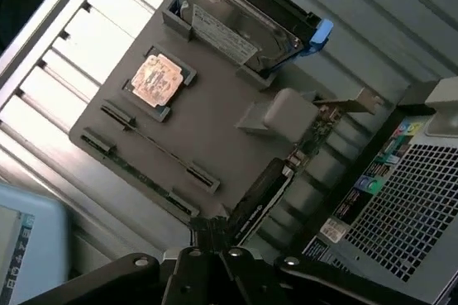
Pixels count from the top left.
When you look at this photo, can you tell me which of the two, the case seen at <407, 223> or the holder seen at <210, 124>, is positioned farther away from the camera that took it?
the holder
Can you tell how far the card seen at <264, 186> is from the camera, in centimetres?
28.8 centimetres
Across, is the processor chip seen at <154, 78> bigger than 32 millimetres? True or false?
true
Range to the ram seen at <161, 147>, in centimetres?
34.6 centimetres
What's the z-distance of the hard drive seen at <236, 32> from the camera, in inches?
9.8 inches
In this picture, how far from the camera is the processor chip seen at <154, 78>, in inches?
13.1 inches
